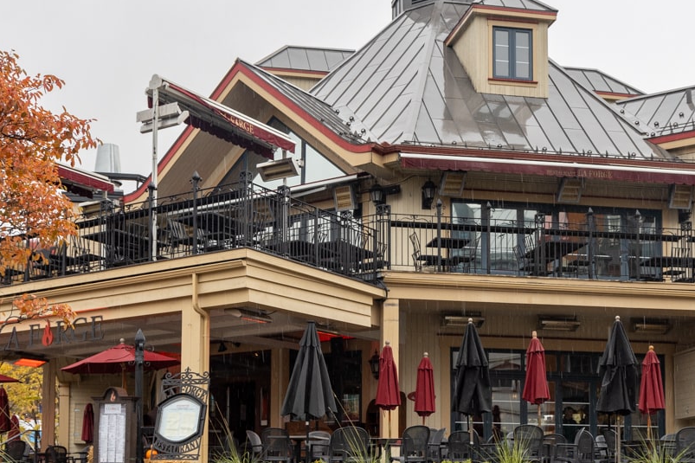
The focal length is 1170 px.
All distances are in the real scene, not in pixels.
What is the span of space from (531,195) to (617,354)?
514 centimetres

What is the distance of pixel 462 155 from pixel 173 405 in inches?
283

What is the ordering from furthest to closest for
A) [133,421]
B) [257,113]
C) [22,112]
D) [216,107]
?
[257,113], [216,107], [133,421], [22,112]

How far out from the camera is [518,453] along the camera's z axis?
45.0 feet

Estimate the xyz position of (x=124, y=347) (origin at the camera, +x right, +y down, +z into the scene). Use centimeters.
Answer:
(-326, 169, 1725)

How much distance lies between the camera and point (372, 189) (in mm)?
19826

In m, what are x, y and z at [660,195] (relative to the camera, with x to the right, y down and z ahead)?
(5.61, -0.65, 20.84)

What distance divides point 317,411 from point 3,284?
6262 millimetres

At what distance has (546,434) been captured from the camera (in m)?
19.8

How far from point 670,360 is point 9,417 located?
11463mm

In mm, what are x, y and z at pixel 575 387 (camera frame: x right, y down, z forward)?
(3957, 2707, 20370)

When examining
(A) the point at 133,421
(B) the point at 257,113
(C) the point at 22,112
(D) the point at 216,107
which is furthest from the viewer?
(B) the point at 257,113

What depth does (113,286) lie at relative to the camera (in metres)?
16.4

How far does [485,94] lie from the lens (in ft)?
71.9

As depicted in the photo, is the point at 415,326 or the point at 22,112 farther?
the point at 415,326

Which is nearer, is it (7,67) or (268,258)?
(7,67)

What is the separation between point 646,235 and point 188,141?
29.1 feet

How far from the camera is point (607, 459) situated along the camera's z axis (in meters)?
15.5

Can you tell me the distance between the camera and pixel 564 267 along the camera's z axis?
18839 mm

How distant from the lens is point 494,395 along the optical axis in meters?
20.1

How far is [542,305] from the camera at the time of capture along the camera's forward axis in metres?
18.3

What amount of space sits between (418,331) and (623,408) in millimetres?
5015

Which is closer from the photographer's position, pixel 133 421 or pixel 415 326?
pixel 133 421
